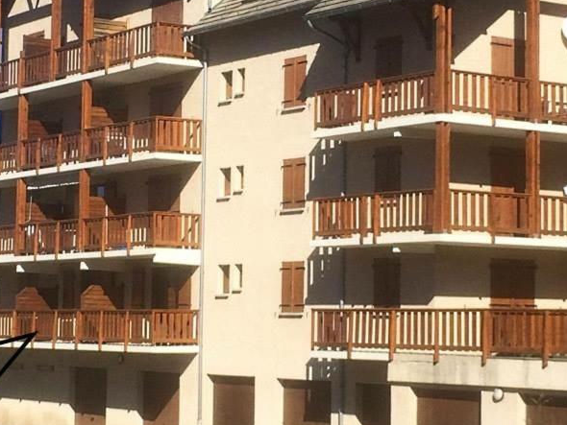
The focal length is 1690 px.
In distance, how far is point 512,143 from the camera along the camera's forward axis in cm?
3865

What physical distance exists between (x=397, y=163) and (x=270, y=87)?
5.73 metres

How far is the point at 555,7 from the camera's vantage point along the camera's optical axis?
1571 inches

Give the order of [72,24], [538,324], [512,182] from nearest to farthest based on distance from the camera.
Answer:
[538,324] < [512,182] < [72,24]

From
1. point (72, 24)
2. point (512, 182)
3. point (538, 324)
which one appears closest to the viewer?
point (538, 324)

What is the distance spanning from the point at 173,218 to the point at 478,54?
37.0 ft

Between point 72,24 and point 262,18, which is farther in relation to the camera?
point 72,24

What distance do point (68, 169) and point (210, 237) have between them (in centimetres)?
619

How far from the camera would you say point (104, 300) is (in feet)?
162

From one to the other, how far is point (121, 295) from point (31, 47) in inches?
376

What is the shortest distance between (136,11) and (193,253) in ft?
26.5

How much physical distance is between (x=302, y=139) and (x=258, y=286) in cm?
415

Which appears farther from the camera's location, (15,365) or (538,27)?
(15,365)

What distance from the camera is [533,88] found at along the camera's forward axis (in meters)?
37.2

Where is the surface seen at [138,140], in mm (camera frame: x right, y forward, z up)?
(-4025, 46876, 2006)

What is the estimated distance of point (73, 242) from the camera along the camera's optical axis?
4944 centimetres

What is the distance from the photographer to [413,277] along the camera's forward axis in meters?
38.3

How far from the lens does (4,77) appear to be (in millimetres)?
54295

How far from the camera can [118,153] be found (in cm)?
4759

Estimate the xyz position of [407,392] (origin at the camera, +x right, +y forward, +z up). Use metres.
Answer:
(2.66, 36.07, -3.86)

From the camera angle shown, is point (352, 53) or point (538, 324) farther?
point (352, 53)

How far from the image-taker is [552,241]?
37.1 m

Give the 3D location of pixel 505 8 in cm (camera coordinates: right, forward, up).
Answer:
(513, 3905, 474)
